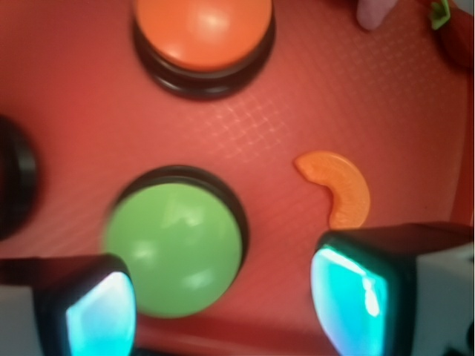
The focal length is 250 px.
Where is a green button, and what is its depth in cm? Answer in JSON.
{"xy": [174, 248], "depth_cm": 12.3}
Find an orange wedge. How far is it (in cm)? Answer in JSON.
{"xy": [338, 185], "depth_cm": 14.9}
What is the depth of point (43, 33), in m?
0.14
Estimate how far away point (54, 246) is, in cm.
15.2
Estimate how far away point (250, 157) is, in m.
0.16
